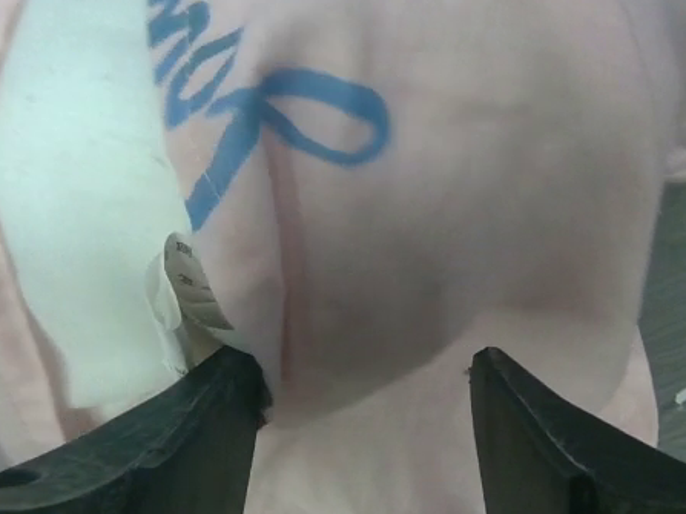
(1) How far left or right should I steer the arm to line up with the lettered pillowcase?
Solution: Estimate: 0.5 in right.
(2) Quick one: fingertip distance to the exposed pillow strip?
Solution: 2.7 in.
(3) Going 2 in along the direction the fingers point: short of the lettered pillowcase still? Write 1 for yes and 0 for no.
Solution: 0
